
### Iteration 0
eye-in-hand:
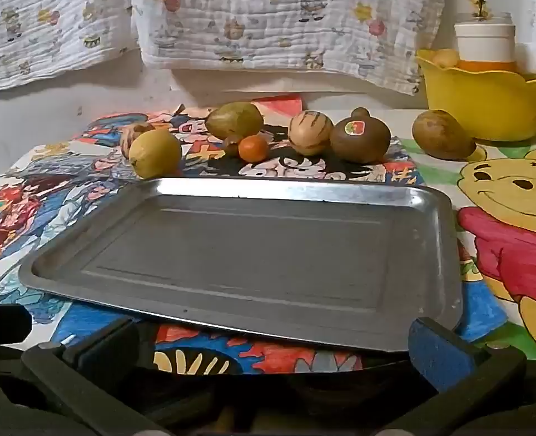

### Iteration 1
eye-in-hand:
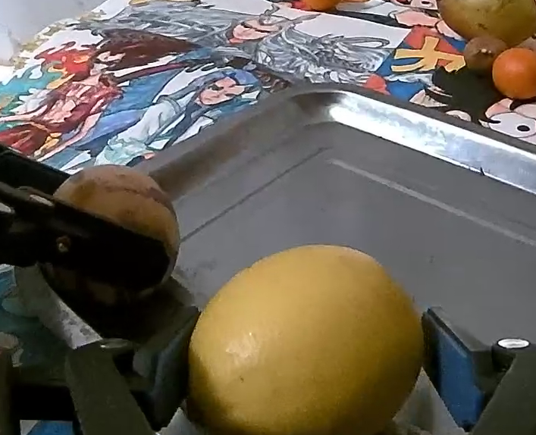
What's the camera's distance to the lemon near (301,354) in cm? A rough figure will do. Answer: 11
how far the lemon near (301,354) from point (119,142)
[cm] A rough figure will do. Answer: 23
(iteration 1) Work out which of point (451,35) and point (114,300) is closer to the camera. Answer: point (114,300)
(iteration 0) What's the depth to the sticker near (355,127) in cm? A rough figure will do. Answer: 43
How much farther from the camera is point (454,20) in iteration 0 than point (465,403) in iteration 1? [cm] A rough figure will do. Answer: 45
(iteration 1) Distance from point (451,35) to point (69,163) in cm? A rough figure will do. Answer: 29
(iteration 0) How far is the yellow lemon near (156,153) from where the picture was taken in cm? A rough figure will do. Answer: 42
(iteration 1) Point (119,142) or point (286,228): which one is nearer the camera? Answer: point (286,228)
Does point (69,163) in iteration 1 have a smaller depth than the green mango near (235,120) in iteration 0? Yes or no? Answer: Yes.
